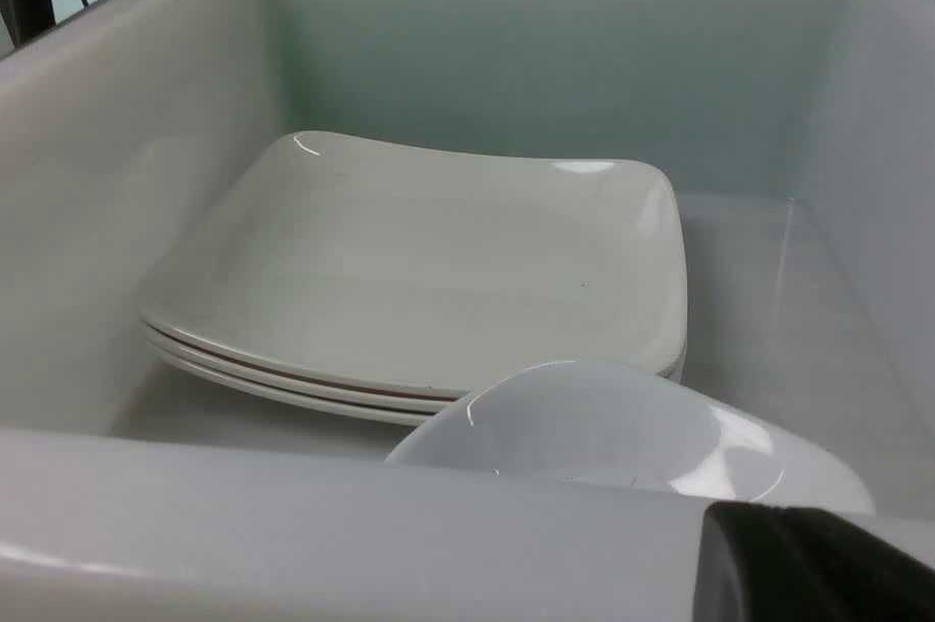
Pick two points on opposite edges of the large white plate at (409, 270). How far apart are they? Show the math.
True size ≈ 23.5 cm
Edge pixels: (180, 245), (686, 293)
Size in the image = sqrt((686 - 180)^2 + (293 - 245)^2) = 508 px
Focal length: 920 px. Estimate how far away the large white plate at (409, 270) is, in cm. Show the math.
Depth = focal length * true size / size in the image = 920 * 23.5 / 508 = 42.6 cm
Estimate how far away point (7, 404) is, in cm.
32.0
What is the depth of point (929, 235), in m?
0.409
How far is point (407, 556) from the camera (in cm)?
13.8
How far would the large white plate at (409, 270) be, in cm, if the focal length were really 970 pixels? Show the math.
Depth = focal length * true size / size in the image = 970 * 23.5 / 508 = 44.9 cm
